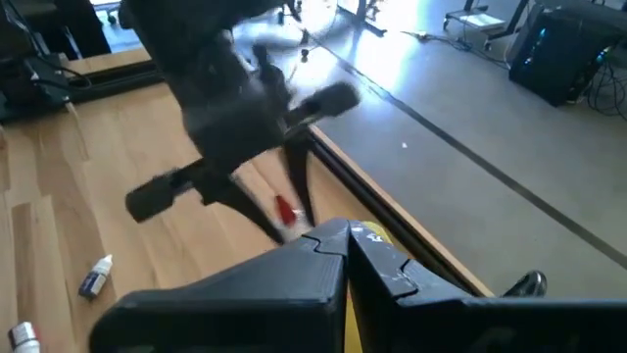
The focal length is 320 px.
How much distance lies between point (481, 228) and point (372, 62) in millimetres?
1642

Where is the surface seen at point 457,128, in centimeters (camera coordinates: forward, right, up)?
(201.1, 86.9, 30.0)

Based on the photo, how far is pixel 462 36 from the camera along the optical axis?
2.910 metres

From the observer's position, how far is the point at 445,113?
6.979 ft

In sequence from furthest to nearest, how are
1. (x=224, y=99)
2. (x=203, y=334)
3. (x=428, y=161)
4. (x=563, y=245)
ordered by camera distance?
(x=428, y=161) → (x=563, y=245) → (x=224, y=99) → (x=203, y=334)

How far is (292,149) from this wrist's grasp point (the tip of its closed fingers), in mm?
145

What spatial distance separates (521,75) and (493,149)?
3.220 feet

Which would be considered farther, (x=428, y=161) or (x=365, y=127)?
(x=365, y=127)

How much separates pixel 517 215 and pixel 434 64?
1540 millimetres

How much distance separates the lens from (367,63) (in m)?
2.578

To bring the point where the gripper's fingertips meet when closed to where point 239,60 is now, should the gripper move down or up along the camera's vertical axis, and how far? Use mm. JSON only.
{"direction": "up", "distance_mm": 92}

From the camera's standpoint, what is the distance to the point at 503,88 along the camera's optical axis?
2.382 metres

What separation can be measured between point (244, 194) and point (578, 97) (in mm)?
2839

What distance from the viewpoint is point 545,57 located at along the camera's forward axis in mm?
2245

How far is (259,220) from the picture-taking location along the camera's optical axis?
255mm

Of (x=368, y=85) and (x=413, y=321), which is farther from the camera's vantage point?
(x=368, y=85)

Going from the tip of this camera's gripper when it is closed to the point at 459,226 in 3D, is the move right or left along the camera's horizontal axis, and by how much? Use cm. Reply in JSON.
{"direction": "right", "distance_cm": 64.4}

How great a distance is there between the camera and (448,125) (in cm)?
204.1

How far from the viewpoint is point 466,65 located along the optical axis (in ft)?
8.602

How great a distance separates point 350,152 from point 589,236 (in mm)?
1214

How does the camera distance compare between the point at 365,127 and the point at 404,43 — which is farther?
the point at 404,43

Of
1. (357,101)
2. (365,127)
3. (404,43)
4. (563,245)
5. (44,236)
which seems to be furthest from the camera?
(404,43)

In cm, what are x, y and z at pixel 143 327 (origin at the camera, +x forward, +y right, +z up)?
(3.6, -2.0, -1.7)

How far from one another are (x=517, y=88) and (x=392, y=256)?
283.4 cm

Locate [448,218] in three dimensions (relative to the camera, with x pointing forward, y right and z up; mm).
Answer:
(1512, 611, -200)

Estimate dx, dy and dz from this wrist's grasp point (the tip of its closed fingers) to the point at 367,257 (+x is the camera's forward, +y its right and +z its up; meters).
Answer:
(-0.033, 0.001, -0.001)

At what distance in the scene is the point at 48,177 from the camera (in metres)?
0.467
